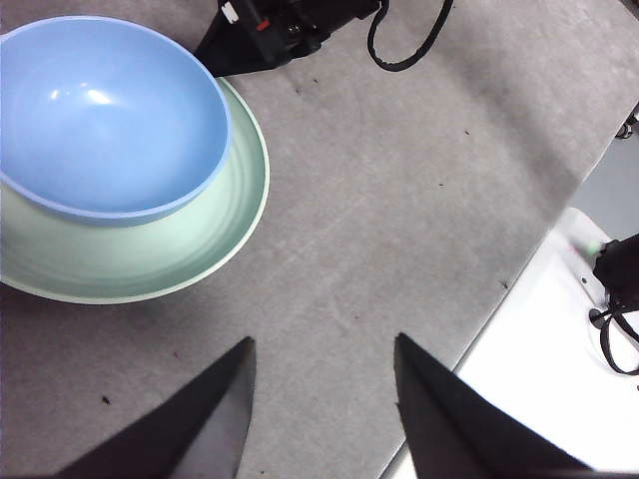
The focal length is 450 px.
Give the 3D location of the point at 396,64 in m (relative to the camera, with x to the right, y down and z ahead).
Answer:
(0.070, -0.175, 0.452)

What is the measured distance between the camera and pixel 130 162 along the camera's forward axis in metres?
0.292

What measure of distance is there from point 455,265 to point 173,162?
0.243 m

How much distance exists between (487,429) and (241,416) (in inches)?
2.20

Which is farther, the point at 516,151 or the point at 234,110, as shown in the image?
the point at 516,151

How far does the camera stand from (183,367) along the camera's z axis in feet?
0.907

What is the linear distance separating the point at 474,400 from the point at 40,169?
0.892 ft

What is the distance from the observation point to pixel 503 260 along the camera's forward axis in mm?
417

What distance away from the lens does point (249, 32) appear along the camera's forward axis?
0.291 meters

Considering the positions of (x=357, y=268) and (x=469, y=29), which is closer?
(x=357, y=268)

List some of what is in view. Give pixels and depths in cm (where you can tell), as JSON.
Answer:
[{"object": "bowl", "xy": [100, 111], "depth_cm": 29.1}, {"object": "black cable", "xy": [618, 319]}]

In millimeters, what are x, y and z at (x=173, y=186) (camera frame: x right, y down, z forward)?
(-98, -35, 290)

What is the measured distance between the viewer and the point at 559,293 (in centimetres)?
42.4

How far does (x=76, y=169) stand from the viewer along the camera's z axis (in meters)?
0.275

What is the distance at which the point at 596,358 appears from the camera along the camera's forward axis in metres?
0.411

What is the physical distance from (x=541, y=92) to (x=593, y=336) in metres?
0.298

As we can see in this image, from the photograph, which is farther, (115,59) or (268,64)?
(268,64)

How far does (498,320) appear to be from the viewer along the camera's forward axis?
38.5 cm
